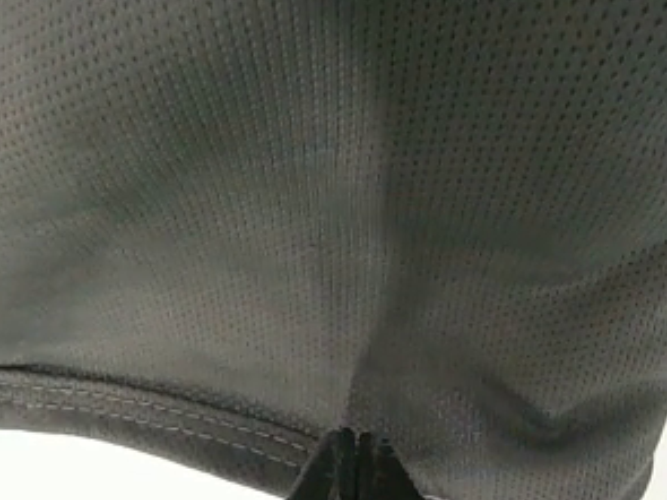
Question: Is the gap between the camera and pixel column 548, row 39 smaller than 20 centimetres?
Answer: yes

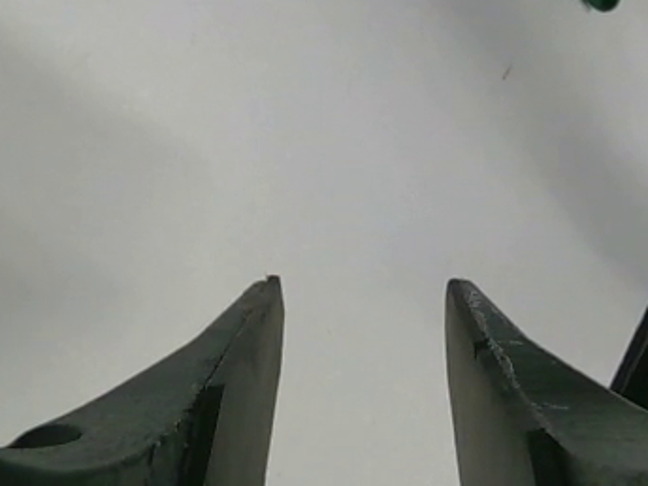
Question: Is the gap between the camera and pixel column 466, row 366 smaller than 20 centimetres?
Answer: yes

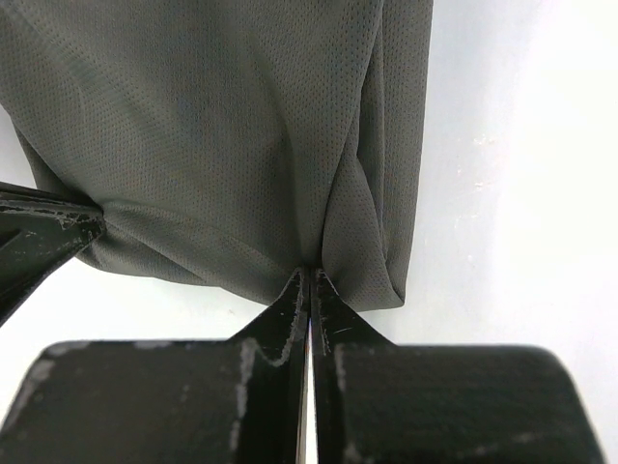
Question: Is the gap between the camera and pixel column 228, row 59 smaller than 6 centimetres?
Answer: no

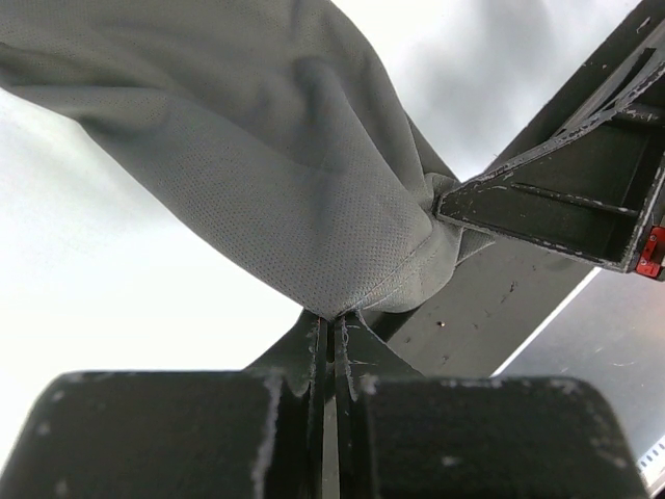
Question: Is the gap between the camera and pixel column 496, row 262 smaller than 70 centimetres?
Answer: yes

